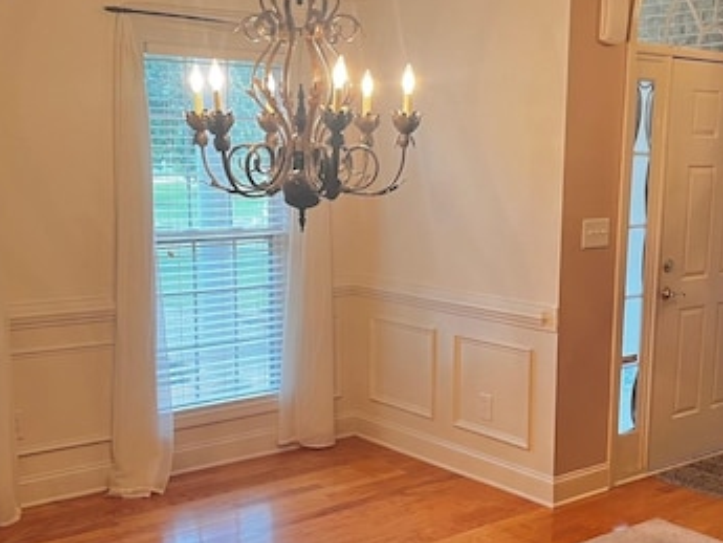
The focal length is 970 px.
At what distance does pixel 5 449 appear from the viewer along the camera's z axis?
4.16m

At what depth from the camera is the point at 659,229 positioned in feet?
14.9

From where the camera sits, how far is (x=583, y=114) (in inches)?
164

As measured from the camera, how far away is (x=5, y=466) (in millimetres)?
4163

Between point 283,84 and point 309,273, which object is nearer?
point 283,84

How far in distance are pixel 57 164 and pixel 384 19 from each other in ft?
5.94

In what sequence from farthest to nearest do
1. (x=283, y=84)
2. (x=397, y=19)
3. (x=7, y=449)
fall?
(x=397, y=19), (x=7, y=449), (x=283, y=84)

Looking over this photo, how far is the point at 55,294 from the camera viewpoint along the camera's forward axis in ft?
14.4

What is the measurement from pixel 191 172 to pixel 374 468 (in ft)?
5.59

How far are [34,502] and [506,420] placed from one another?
2.17m

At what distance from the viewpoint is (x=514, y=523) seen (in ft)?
13.5

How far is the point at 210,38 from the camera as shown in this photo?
4649 millimetres

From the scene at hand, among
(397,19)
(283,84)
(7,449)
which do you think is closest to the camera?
(283,84)

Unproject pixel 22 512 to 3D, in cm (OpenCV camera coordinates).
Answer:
(-148, 106, 429)

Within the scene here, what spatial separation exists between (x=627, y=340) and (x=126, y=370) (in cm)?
234

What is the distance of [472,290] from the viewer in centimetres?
465

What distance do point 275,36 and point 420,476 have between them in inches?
103

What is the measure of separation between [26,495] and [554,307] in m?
2.49

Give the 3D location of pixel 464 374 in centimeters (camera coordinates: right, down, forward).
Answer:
(51, 51, 473)

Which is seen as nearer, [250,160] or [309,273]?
[250,160]

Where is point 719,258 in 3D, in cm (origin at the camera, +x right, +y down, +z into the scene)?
(182, -6, 486)

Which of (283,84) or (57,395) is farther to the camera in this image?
(57,395)

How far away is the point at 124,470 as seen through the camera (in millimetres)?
4527
